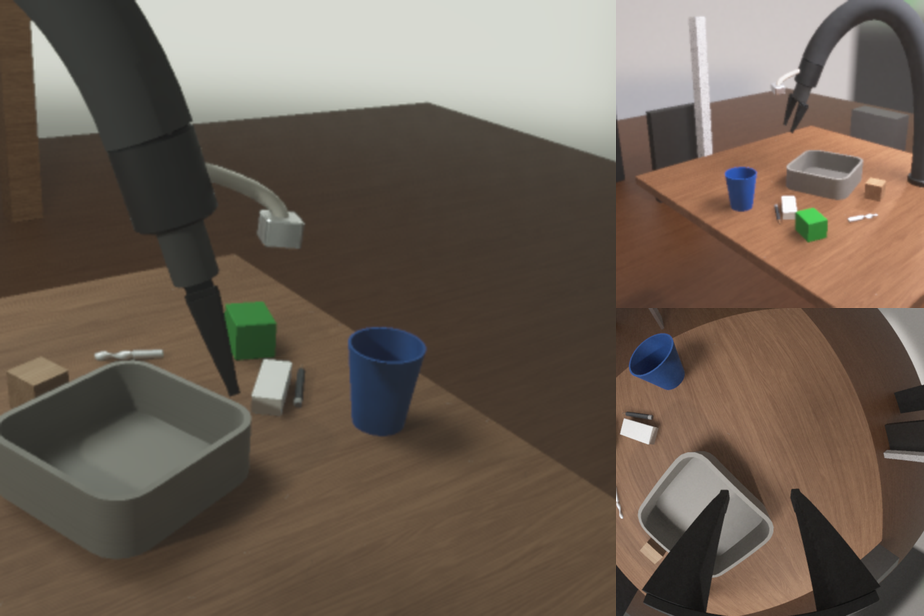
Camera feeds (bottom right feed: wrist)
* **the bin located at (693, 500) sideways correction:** Left 0.133 meters
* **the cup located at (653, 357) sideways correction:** Left 0.203 meters
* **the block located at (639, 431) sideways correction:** Left 0.238 meters
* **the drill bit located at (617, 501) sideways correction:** Left 0.350 meters
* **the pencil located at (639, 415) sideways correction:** Left 0.256 meters
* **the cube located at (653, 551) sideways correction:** Left 0.232 meters
